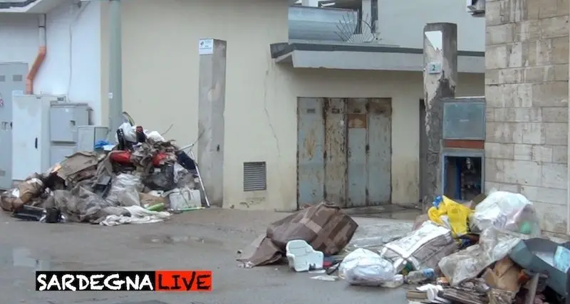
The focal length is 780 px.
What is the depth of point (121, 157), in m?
12.969
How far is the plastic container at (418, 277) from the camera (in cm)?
779.3
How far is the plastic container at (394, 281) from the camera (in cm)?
775.0
